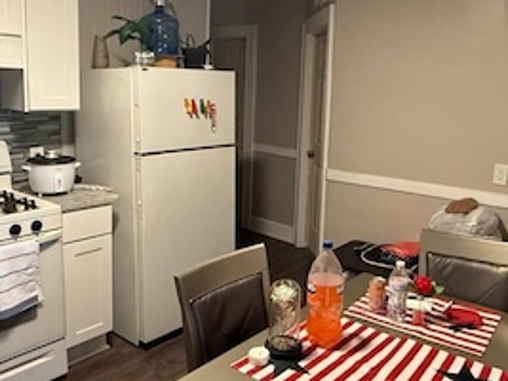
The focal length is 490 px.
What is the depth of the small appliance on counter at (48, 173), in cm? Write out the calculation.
Edge pixels: (23, 166), (80, 166)
Real span: about 30.3 cm
Span in the image = 80 - 23 = 57 px
Distance = focal length * real span / span in the image = 490 * 30.3 / 57 = 260.5 cm
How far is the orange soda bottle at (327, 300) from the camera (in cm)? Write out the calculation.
Edge pixels: (329, 240), (322, 347)
Real span: about 30.9 cm
Span in the image = sqrt((329 - 322)^2 + (347 - 240)^2) = 107 px
Distance = focal length * real span / span in the image = 490 * 30.9 / 107 = 141.5 cm
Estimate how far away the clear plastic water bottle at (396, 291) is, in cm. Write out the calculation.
Edge pixels: (401, 260), (393, 320)
Real span: about 19.6 cm
Span in the image = sqrt((401 - 393)^2 + (320 - 260)^2) = 61 px
Distance = focal length * real span / span in the image = 490 * 19.6 / 61 = 157.4 cm
